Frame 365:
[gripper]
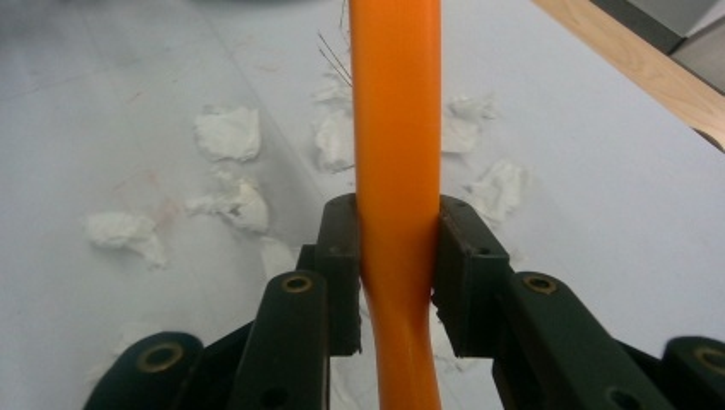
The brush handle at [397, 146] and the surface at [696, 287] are 0.267m apart.
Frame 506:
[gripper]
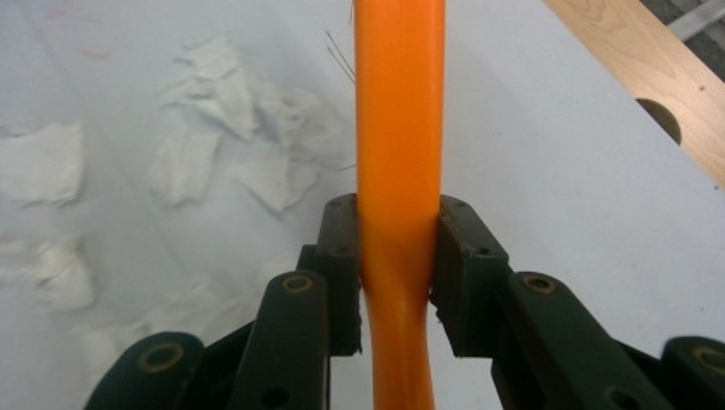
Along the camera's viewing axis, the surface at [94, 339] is 0.179m out.
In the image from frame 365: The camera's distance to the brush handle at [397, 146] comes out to 0.088m.
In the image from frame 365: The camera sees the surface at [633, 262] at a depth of 0.245m.
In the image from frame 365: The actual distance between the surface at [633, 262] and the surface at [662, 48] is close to 1.634m.
